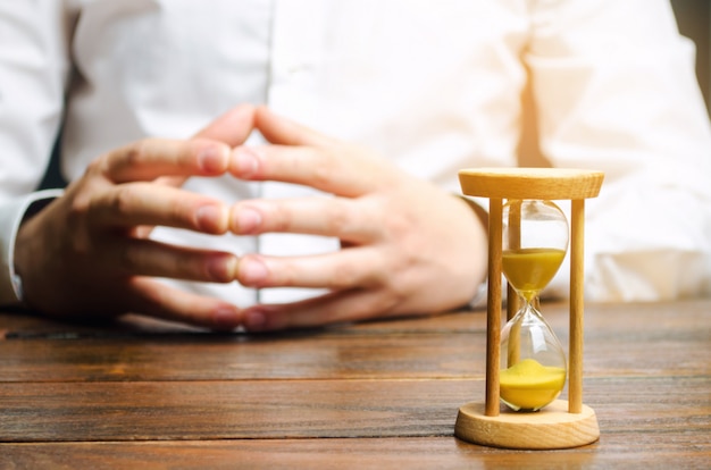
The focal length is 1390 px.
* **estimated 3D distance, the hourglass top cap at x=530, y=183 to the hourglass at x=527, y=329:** 8 cm
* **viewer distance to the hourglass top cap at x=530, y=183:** 63 cm
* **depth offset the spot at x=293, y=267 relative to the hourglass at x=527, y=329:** 25 cm
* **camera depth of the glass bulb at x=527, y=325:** 67 cm
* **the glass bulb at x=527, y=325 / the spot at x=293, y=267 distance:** 28 cm
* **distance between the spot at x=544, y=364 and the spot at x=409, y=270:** 35 cm
